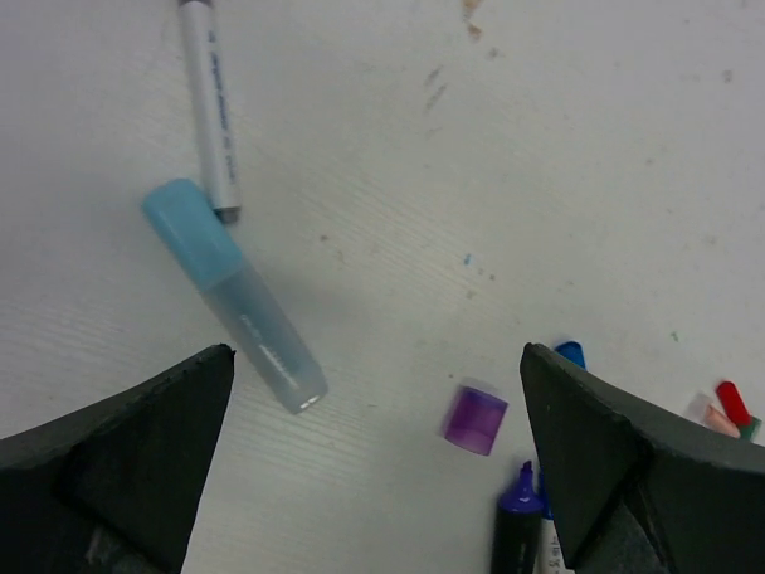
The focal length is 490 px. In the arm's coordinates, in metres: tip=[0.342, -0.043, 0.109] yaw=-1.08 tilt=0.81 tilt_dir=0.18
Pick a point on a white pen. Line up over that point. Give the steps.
White pen: pixel (214, 132)
Going straight down, the gripper lands at: (330, 309)
Gap right in the picture ≈ -0.052 m
Gap up in the picture ≈ 0.080 m
Picture right, in the arm's axes = (cos(yaw), sin(yaw)) = (cos(-1.08), sin(-1.08)) = (0.471, -0.882)
Picture up, in the arm's axes = (-sin(yaw), cos(yaw)) = (0.882, 0.471)
Move = gap right × picture right + gap up × picture up = -0.052 × (0.471, -0.882) + 0.080 × (0.882, 0.471) = (0.046, 0.084) m
New position = tip + move = (0.342, -0.043) + (0.046, 0.084) = (0.388, 0.041) m
Distance to move = √(0.046² + 0.084²) = 0.096 m
Lined up before the move (within 0.02 m)? 0.096 ≥ 0.02, so no
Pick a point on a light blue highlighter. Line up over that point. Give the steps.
Light blue highlighter: pixel (178, 209)
Going straight down, the gripper lands at: (330, 309)
Gap right in the picture ≈ -0.066 m
Gap up in the picture ≈ 0.047 m
Picture right, in the arm's axes = (cos(yaw), sin(yaw)) = (cos(-1.08), sin(-1.08)) = (0.471, -0.882)
Picture up, in the arm's axes = (-sin(yaw), cos(yaw)) = (0.882, 0.471)
Move = gap right × picture right + gap up × picture up = -0.066 × (0.471, -0.882) + 0.047 × (0.882, 0.471) = (0.010, 0.080) m
New position = tip + move = (0.342, -0.043) + (0.010, 0.080) = (0.352, 0.037) m
Distance to move = √(0.010² + 0.080²) = 0.081 m
Lined up before the move (within 0.02 m)? 0.081 ≥ 0.02, so no
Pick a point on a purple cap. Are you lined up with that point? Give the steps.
Purple cap: pixel (476, 417)
Going straight down, the gripper lands at: (330, 309)
Gap right in the picture ≈ 0.075 m
Gap up in the picture ≈ -0.061 m
Picture right, in the arm's axes = (cos(yaw), sin(yaw)) = (cos(-1.08), sin(-1.08)) = (0.471, -0.882)
Picture up, in the arm's axes = (-sin(yaw), cos(yaw)) = (0.882, 0.471)
Move = gap right × picture right + gap up × picture up = 0.075 × (0.471, -0.882) + (-0.061) × (0.882, 0.471) = (-0.018, -0.095) m
New position = tip + move = (0.342, -0.043) + (-0.018, -0.095) = (0.324, -0.138) m
Distance to move = √((-0.018)² + (-0.095)²) = 0.097 m
Lined up (within 0.02 m)? 0.097 ≥ 0.02, so no
